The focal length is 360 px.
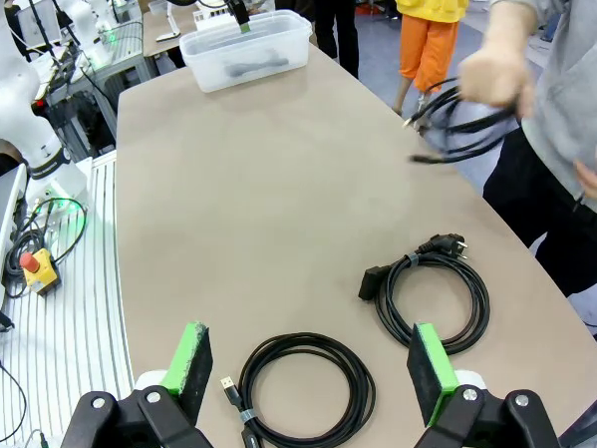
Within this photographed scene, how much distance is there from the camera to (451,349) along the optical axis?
1.289 feet

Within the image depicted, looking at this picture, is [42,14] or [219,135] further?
[42,14]

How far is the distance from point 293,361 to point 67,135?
7.274 ft

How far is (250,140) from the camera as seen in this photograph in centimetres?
71.3

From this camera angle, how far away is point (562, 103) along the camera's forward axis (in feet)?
1.519

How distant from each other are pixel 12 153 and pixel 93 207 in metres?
1.402

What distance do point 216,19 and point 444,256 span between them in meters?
1.821

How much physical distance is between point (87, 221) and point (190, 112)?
0.393 m

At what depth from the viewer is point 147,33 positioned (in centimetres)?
181.8

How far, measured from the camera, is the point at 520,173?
2.191 ft

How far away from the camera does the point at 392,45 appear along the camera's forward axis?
9.677 feet

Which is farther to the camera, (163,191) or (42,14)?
(42,14)

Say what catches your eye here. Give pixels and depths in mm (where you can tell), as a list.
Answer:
- tie [247,415]
- red emergency button [30,266]: 643 mm
- plug [444,245]: 476 mm

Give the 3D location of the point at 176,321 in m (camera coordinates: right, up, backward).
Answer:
(-0.169, -0.134, -0.470)

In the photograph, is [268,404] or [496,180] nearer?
[268,404]

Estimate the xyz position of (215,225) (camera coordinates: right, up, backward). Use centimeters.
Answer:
(-13.4, -0.3, -57.4)

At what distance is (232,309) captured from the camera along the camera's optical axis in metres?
0.475

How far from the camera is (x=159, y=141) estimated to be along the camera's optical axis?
0.755 m
